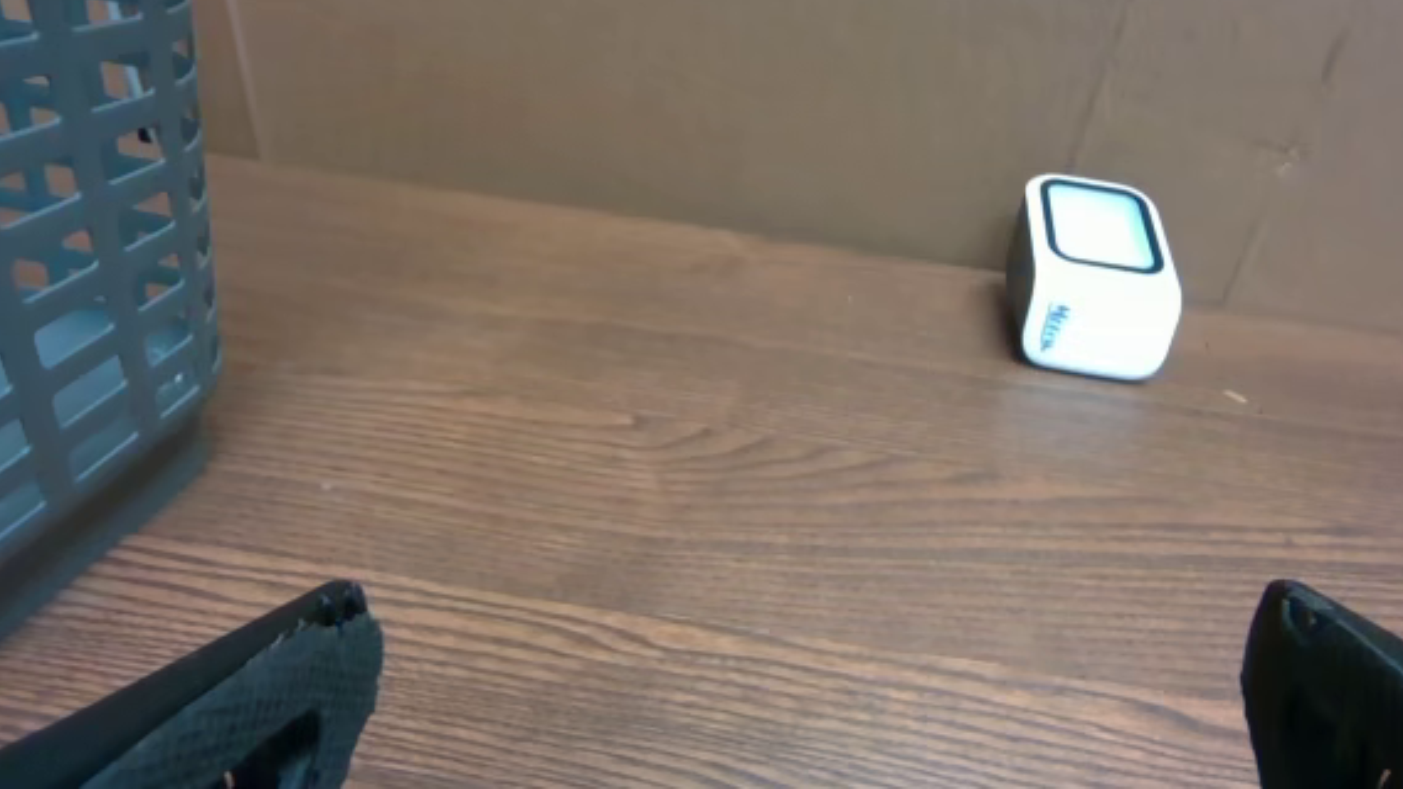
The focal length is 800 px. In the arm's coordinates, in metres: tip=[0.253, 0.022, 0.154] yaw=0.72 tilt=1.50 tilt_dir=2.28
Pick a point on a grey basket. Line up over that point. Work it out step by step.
Grey basket: pixel (97, 279)
Spot straight below the gripper: below the image
Gap right in the image ≈ -0.208 m
Gap up in the image ≈ 0.161 m
Image right, in the arm's axes = (cos(yaw), sin(yaw)) = (cos(0.72), sin(0.72)) = (0.752, 0.659)
Image up, in the arm's axes = (-sin(yaw), cos(yaw)) = (-0.659, 0.752)
Move = gap right × image right + gap up × image up = -0.208 × (0.752, 0.659) + 0.161 × (-0.659, 0.752) = (-0.263, -0.016) m
Goal = tip + move = (0.253, 0.022) + (-0.263, -0.016) = (-0.010, 0.006) m
Length of the move = √((-0.263)² + (-0.016)²) = 0.263 m
Lined up already (within 0.02 m)? 0.263 ≥ 0.02, so no
